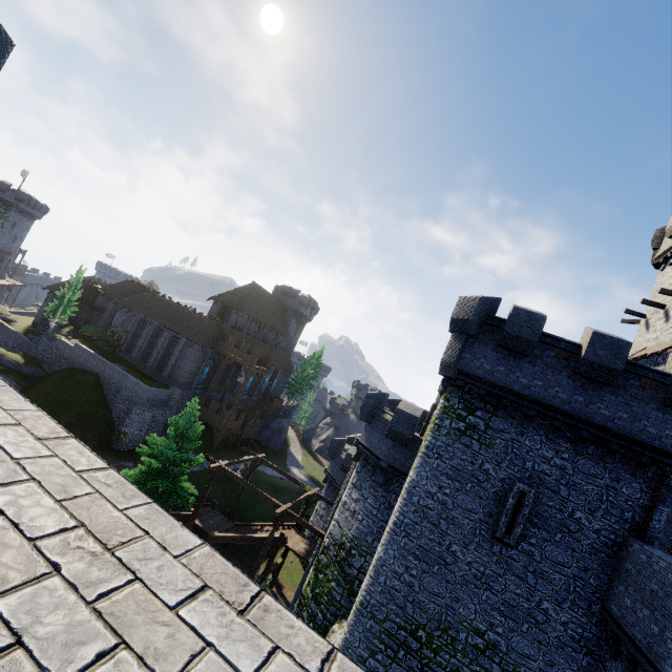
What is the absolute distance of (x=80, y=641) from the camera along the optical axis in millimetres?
1011

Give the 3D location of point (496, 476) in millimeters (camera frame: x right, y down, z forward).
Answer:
(6709, 5873, 14078)

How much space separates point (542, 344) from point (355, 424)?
6394 centimetres

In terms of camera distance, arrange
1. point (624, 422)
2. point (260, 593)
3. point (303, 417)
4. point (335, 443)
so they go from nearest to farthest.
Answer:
1. point (260, 593)
2. point (624, 422)
3. point (335, 443)
4. point (303, 417)

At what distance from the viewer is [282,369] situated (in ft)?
200

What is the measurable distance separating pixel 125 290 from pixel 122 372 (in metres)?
19.8

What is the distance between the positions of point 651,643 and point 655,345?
19165 mm

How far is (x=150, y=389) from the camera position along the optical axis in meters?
35.8

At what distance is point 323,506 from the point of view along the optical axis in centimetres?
3259

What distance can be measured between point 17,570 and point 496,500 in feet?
52.7

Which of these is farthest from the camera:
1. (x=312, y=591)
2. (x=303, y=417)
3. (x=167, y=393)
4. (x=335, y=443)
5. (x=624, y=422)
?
(x=303, y=417)

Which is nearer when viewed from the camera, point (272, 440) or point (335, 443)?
point (335, 443)

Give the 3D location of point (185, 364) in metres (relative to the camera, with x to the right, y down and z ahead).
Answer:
(-18.23, 3.49, 40.66)

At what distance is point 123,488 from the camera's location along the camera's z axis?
181 cm

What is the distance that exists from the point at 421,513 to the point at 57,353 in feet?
152

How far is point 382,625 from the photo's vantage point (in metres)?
14.1

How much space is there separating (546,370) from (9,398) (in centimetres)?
1608

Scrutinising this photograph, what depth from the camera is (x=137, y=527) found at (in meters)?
1.57

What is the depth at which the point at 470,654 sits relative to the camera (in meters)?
13.0

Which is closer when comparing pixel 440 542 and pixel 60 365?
pixel 440 542

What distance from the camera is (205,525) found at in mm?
26750

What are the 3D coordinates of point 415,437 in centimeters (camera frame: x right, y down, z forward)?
(447, 571, 1894)

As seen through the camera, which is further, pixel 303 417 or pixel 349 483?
pixel 303 417
